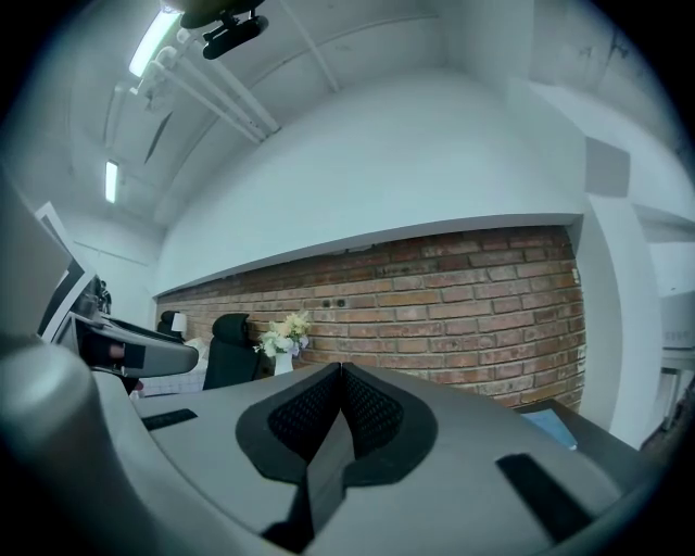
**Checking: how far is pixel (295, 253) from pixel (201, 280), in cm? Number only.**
106.5

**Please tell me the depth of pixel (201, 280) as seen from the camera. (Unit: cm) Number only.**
112.4

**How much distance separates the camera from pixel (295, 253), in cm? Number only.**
73.0

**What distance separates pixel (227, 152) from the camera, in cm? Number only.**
151.3

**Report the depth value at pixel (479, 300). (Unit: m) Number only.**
0.501

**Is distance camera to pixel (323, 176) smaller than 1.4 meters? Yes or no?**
Yes

